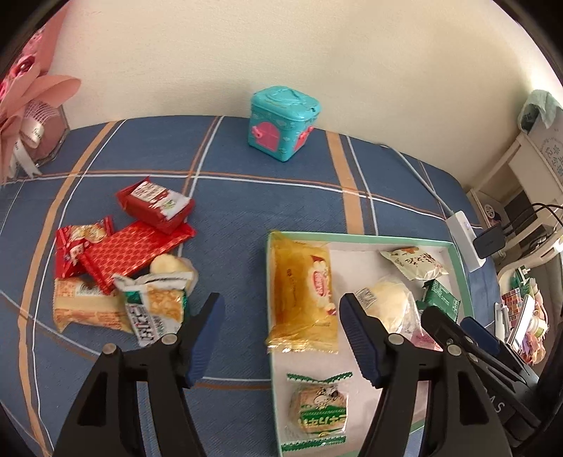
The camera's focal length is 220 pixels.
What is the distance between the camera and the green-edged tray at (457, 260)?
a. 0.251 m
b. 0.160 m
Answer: a
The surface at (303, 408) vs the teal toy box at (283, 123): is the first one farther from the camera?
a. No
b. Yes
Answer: a
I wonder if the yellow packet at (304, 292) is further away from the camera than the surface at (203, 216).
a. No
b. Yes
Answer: a
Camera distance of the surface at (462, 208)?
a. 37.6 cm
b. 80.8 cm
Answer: a
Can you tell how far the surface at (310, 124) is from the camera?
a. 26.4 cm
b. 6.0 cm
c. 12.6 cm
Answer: a
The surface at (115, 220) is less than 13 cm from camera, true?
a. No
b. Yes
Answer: a
